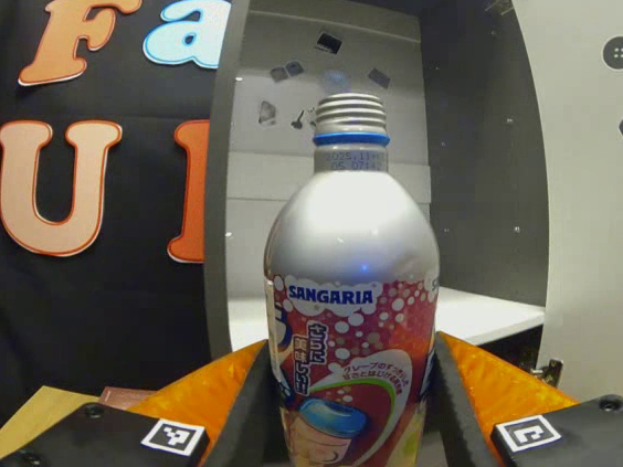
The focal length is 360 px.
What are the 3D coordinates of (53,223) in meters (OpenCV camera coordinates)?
(-0.537, 0.004, 0.598)

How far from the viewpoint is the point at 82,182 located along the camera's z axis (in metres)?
0.607

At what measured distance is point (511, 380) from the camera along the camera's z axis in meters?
0.094

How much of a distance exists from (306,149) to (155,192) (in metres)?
0.317

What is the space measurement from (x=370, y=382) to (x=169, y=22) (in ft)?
2.851

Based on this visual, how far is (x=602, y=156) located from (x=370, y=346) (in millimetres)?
335

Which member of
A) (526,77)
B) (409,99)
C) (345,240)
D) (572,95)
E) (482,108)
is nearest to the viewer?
(345,240)

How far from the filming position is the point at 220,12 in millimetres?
669

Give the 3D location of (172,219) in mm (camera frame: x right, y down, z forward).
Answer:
(-268, -23, 656)

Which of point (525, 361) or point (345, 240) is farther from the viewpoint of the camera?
point (525, 361)

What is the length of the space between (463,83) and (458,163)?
0.500 ft

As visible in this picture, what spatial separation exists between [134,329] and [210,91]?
580 mm

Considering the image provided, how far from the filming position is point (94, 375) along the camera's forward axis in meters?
0.641

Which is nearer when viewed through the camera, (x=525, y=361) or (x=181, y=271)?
(x=525, y=361)

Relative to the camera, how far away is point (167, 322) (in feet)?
2.181

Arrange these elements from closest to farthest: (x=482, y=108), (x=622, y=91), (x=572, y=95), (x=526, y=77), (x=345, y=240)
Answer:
1. (x=345, y=240)
2. (x=622, y=91)
3. (x=572, y=95)
4. (x=526, y=77)
5. (x=482, y=108)

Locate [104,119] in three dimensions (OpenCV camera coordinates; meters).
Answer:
(-0.438, -0.241, 0.614)

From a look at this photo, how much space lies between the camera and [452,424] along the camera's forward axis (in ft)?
0.274

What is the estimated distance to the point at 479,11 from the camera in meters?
0.413

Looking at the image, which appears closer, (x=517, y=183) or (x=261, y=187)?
(x=517, y=183)

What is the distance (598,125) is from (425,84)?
0.405 metres

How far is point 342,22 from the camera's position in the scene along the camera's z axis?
1.842ft

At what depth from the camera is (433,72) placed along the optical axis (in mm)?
570
